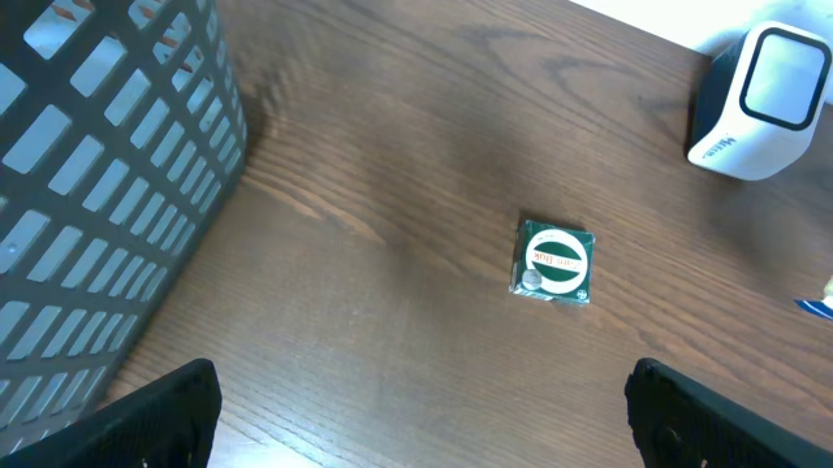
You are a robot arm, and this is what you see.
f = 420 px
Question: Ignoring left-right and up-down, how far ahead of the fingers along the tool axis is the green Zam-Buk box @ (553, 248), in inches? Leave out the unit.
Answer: 10.0

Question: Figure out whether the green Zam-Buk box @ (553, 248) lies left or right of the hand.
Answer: right

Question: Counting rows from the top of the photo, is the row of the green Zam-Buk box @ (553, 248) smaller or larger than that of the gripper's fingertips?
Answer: smaller

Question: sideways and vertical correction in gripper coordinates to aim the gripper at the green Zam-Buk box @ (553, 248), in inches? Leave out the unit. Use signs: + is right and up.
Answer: (4.6, -3.9)

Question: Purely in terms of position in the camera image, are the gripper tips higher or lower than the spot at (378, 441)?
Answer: higher

